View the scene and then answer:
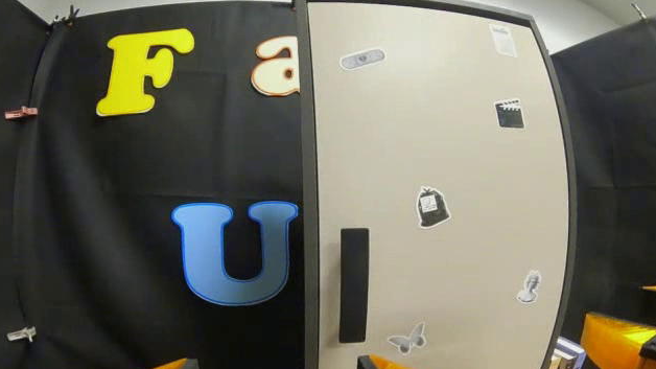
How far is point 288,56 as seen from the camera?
916 millimetres

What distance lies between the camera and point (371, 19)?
1.341 ft

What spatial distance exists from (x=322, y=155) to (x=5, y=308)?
3.023ft

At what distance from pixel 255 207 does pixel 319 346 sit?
51.6cm

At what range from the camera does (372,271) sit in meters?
0.369

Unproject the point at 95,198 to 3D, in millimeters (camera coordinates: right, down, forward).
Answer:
(-612, 33, 731)

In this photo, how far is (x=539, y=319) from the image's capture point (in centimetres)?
38.2

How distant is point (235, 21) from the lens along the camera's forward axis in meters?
0.901

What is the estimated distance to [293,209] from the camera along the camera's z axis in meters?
0.834

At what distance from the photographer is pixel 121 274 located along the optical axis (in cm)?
71.9

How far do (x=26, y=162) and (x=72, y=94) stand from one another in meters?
0.270

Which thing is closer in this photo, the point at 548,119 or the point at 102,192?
the point at 548,119

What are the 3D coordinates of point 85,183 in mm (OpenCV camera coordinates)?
(-643, -13, 723)

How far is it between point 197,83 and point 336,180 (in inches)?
26.33

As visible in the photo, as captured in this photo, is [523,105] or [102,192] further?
[102,192]

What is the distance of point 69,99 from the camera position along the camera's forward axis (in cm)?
74.1

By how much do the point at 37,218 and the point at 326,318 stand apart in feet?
2.769

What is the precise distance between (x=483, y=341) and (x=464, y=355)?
0.034 m

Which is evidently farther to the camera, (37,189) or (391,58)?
(37,189)

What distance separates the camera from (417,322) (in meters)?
0.367

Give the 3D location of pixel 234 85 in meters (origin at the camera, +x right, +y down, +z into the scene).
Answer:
(-0.250, -0.317, 0.864)
